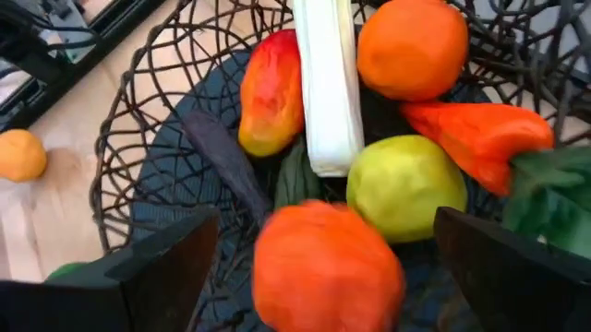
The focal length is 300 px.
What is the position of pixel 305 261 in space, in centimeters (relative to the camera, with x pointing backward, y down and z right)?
(-13.9, 4.4, 0.4)

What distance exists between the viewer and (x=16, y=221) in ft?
1.318

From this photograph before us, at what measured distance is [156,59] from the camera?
1.405 feet

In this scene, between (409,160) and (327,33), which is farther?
(327,33)

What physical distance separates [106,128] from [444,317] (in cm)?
25.6

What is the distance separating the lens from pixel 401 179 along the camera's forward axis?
17.0 centimetres

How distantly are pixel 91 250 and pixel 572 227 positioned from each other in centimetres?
41.3

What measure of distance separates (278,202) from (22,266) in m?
0.360

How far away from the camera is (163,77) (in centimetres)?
40.8

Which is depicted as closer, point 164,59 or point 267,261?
point 267,261

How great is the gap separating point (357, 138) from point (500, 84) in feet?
0.416

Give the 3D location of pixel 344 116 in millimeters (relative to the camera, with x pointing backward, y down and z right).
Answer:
(-210, -36, 34)

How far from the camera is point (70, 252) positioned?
34.8 centimetres

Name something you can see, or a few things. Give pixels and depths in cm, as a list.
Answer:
- carrot (480, 134): 14.2 cm
- lemon (404, 188): 16.8 cm
- tomato (329, 267): 13.6 cm

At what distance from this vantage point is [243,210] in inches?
10.86

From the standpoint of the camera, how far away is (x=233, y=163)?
0.808 feet

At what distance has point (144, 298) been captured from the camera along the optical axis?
64mm

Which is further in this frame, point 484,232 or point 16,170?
point 16,170
